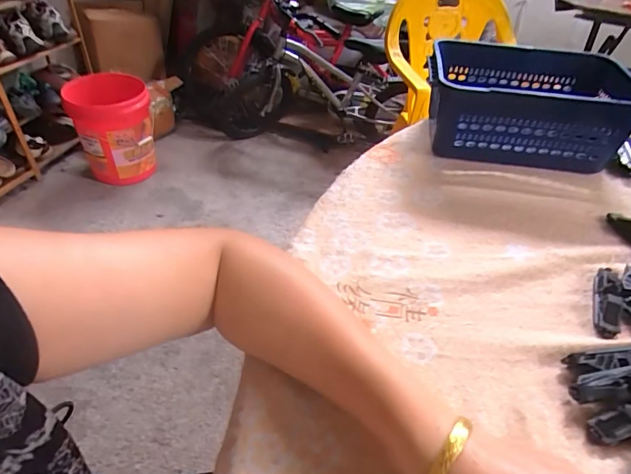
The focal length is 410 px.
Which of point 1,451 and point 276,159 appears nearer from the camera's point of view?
point 1,451

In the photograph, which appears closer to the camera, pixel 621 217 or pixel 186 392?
pixel 621 217

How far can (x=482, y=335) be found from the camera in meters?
0.346

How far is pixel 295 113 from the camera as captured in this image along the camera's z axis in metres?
2.014

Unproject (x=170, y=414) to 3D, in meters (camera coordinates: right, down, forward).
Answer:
(-0.361, 0.440, 1.024)

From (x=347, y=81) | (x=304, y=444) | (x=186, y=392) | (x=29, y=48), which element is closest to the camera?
(x=304, y=444)

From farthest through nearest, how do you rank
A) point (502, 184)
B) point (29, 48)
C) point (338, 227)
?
1. point (29, 48)
2. point (502, 184)
3. point (338, 227)

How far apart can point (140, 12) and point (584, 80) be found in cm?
162.3

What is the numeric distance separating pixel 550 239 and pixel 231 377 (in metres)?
0.897

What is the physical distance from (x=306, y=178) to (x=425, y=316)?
4.857ft

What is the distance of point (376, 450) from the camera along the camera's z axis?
279 mm

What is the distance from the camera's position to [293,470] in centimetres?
26.5

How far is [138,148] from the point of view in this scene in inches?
58.84

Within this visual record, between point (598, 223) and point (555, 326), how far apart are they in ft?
0.584

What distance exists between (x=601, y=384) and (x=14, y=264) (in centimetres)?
38.5

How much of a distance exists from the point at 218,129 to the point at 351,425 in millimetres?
1780

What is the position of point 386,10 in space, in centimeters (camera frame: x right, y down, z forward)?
(35.2, -112.8, 205.7)

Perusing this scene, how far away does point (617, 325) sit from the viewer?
0.352m

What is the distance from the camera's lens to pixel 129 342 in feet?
0.866

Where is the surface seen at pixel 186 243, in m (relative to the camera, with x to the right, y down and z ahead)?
(-0.097, 0.005, 0.311)

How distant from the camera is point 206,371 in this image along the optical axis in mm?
1117

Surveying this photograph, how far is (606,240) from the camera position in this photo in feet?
1.451
